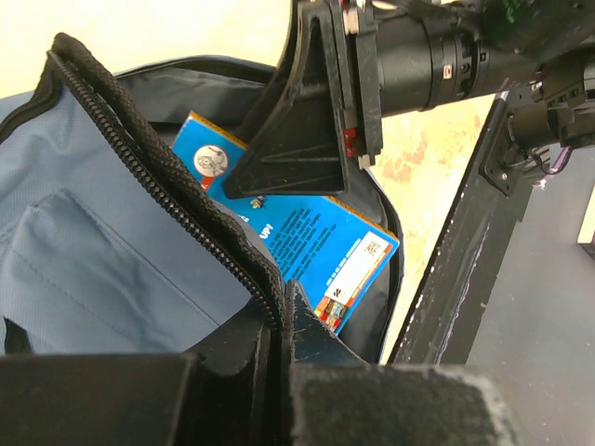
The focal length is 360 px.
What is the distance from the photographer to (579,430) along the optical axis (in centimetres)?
58.5

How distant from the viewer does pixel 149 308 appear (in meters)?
0.282

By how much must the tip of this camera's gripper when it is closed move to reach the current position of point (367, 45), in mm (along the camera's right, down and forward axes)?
(39, -113, 27)

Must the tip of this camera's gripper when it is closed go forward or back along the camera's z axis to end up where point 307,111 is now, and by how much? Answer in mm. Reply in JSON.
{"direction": "forward", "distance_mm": 46}

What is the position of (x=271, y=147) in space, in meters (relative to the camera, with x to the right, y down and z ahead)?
(-0.018, -0.045, 0.207)

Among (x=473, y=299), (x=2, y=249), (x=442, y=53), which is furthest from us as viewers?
(x=473, y=299)

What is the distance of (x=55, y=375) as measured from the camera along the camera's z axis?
0.033 metres

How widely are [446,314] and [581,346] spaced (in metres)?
0.326

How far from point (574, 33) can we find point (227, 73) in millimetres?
235

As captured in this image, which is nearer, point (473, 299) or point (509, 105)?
point (473, 299)

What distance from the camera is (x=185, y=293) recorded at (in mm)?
286

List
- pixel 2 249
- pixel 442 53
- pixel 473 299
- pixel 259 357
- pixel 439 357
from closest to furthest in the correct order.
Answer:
pixel 259 357
pixel 442 53
pixel 2 249
pixel 439 357
pixel 473 299

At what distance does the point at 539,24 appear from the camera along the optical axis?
0.514 ft

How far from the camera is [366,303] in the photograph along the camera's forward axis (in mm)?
348

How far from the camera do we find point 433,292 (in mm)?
456

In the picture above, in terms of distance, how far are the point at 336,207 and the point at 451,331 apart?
28.7cm

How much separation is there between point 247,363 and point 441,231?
0.449 meters

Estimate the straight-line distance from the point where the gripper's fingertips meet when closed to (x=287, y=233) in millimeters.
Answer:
133

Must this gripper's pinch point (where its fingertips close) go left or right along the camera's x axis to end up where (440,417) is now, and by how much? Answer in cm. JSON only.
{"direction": "right", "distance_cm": 2.0}

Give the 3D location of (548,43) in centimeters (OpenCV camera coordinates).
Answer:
(11.4, -8.5, 16.7)

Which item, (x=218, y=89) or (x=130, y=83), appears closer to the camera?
(x=130, y=83)

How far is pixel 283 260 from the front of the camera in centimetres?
28.6

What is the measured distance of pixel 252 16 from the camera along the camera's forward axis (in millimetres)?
362

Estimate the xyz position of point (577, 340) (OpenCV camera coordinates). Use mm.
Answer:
(457, 191, 596)

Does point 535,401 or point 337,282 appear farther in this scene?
point 535,401

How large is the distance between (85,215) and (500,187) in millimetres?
510

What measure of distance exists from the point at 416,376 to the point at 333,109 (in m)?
0.171
